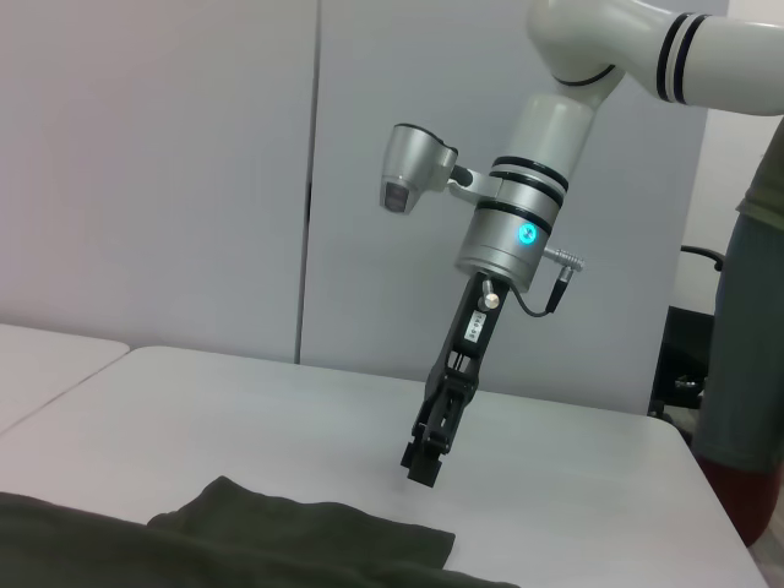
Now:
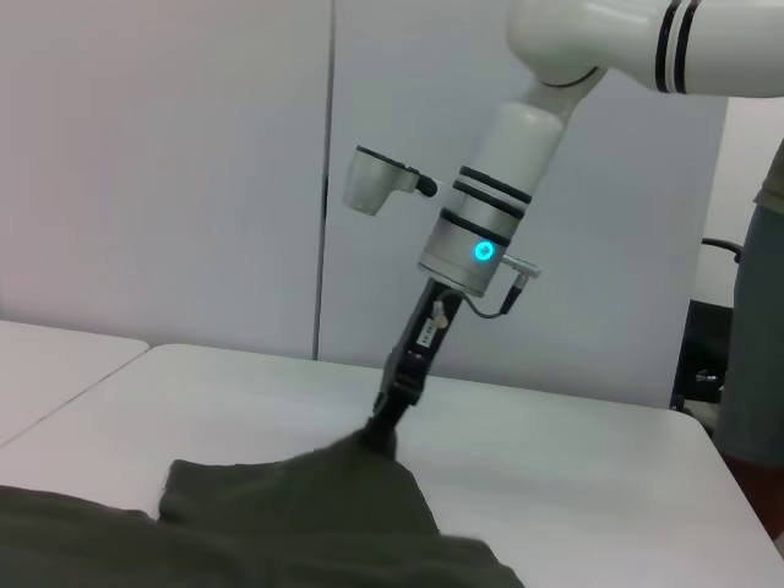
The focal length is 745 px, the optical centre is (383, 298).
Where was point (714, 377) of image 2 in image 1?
[694, 383]
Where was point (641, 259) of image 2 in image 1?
[622, 264]
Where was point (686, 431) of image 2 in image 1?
[665, 436]
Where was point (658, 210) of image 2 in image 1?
[639, 216]
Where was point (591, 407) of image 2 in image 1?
[571, 411]
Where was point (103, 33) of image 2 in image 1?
[86, 33]
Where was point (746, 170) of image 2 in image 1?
[725, 179]
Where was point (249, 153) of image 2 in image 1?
[233, 155]
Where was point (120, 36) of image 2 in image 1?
[104, 36]
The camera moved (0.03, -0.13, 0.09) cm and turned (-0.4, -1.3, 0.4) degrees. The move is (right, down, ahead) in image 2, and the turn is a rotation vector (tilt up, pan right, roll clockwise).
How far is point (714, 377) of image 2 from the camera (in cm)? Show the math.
Match in image 1: (694, 383)
Lens distortion: small
Without the rotation = (694, 383) rotated by (0.4, 1.3, -0.4) degrees = (714, 376)
Parallax in y = 376 - 377 = -1 px, too small to triangulate
Estimated depth ≈ 207.5 cm
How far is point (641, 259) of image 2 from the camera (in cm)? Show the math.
Match in image 1: (622, 264)
Lens distortion: small
Without the rotation = (622, 264) rotated by (0.4, 1.3, -0.4) degrees = (641, 257)
Parallax in y = 257 - 259 = -2 px, too small to triangulate
Estimated depth ≈ 76.5 cm
